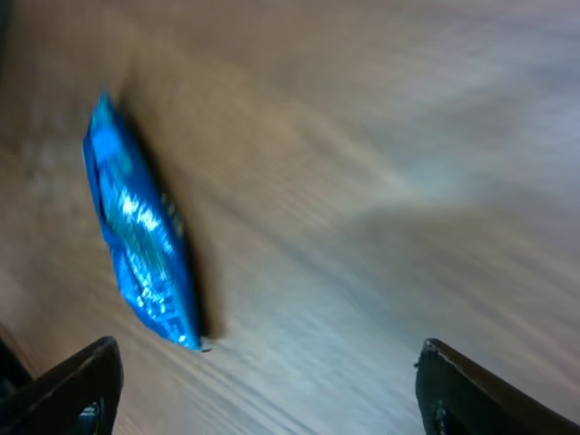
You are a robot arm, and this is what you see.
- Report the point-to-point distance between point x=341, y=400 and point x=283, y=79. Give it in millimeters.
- 201 mm
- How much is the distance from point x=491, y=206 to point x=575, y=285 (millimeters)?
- 51 mm
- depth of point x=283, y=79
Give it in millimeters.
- 235 mm
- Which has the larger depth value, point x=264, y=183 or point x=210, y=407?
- point x=210, y=407
